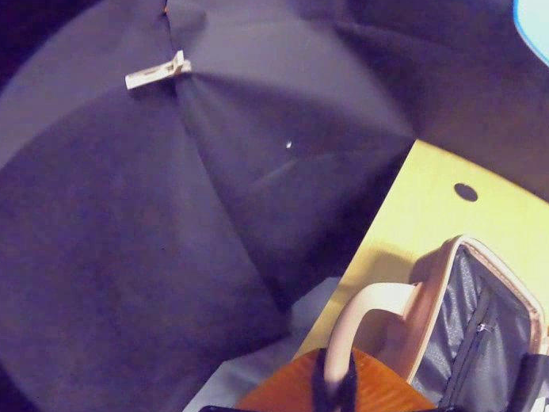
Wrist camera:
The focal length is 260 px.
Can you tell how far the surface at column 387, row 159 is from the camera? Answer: 22.8 in
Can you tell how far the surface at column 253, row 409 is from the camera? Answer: 2.5 in
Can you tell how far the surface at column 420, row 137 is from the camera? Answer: 20.0 in
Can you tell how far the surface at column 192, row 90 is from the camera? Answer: 14.1 in
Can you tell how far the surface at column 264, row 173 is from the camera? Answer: 20.1 in
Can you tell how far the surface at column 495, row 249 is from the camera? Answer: 11.7 in
